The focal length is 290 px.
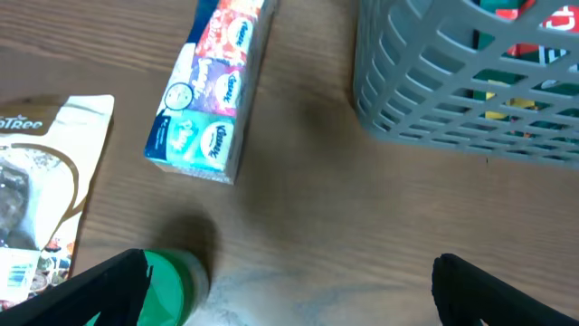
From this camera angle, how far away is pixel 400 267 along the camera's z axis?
0.961 feet

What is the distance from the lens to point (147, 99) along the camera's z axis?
325 mm

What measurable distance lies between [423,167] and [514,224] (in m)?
0.112

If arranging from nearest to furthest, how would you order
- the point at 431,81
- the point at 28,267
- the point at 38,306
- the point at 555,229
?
the point at 38,306 < the point at 431,81 < the point at 28,267 < the point at 555,229

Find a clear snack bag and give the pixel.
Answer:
(45,182)

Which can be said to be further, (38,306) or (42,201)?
(42,201)

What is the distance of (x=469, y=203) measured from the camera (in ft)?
1.039

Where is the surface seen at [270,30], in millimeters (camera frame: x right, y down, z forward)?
(-26, -164, 362)

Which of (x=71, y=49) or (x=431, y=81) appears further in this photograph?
(x=71, y=49)

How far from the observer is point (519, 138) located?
0.786ft

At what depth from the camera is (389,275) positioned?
0.290m

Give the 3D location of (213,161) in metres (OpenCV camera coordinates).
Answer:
(-0.069, -0.001, 0.256)

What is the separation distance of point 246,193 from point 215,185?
1.29 inches

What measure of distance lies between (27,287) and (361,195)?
1.040 feet

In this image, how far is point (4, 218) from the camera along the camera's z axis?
10.43 inches

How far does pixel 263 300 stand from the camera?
27.6 centimetres

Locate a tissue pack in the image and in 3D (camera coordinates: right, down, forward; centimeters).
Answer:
(213, 86), at (-7.3, -7.1, 27.1)

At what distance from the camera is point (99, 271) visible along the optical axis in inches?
2.96

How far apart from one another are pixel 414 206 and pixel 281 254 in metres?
0.149
